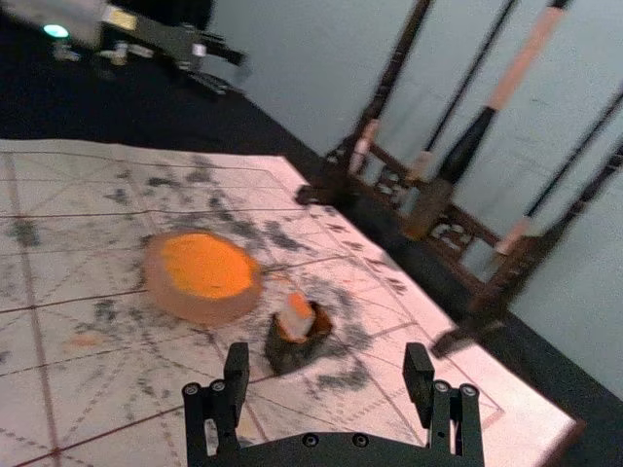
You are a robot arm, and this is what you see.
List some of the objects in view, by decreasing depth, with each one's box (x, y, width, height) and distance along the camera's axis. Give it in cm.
1. dark wooden rack: [297, 144, 241, 212], 38.1 cm
2. brush with wooden handle: [403, 0, 168, 239], 36.2 cm
3. round orange dish: [144, 231, 118, 95], 29.3 cm

